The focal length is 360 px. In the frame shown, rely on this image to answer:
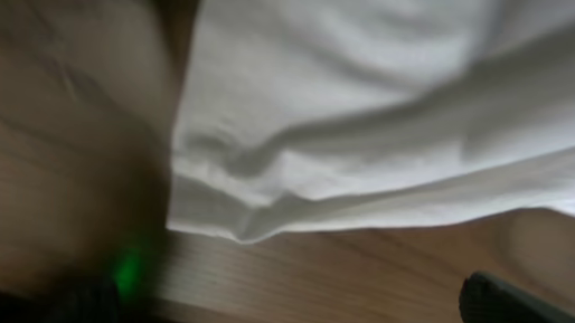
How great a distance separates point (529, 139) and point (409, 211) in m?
0.052

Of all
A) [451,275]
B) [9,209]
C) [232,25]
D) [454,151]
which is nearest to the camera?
[232,25]

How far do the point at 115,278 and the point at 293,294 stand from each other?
0.093m

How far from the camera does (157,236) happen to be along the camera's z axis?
0.544ft

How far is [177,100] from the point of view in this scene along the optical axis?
124 mm

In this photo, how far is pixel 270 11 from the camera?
10.7 centimetres

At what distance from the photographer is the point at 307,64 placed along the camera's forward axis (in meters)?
0.117

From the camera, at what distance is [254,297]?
0.649ft

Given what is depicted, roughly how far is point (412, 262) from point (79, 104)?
16.3cm

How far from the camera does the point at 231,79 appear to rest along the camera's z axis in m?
0.120

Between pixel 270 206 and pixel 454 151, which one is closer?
pixel 454 151

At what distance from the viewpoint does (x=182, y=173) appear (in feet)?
0.472

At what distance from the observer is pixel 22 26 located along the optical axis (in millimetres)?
108

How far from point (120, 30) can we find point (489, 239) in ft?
0.593

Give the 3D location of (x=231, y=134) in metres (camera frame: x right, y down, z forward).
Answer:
(-0.021, -0.010, 0.133)

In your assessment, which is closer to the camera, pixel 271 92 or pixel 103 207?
pixel 271 92

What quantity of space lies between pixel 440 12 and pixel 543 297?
7.59 inches

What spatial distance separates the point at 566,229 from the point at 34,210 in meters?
0.243

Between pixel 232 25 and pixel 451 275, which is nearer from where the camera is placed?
pixel 232 25

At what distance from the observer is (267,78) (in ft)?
0.394

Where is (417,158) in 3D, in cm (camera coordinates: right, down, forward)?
(4.8, -0.1, 13.3)

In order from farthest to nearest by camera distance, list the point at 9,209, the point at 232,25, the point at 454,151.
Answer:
1. the point at 9,209
2. the point at 454,151
3. the point at 232,25

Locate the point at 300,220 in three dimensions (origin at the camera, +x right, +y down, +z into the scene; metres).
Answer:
(0.006, 0.025, 0.156)
